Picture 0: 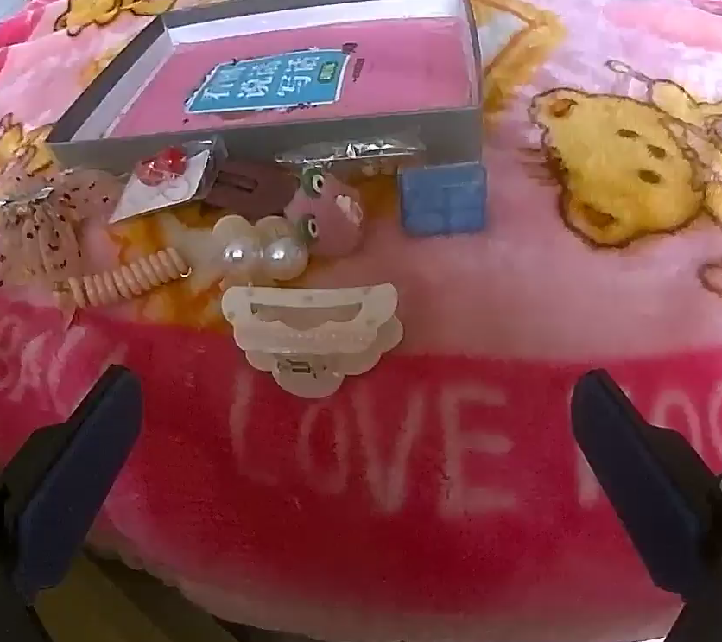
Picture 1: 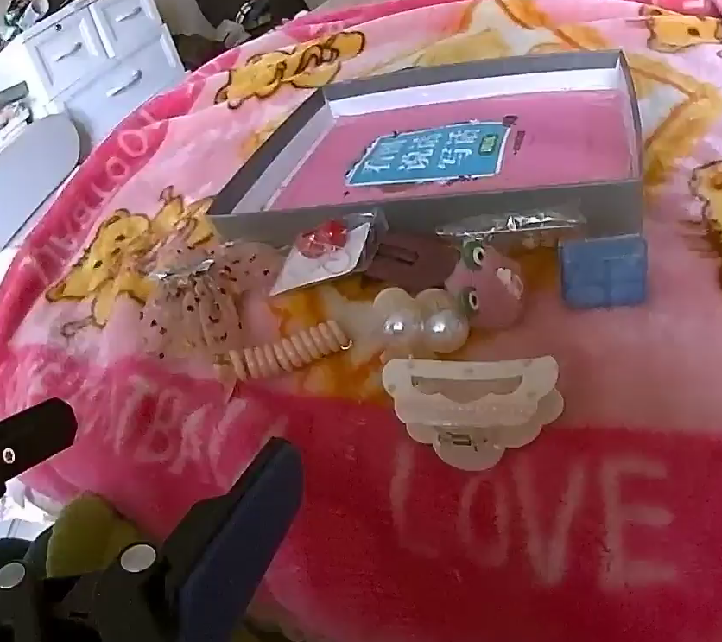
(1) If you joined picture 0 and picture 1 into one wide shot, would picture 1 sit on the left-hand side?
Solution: yes
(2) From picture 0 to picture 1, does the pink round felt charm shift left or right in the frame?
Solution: right
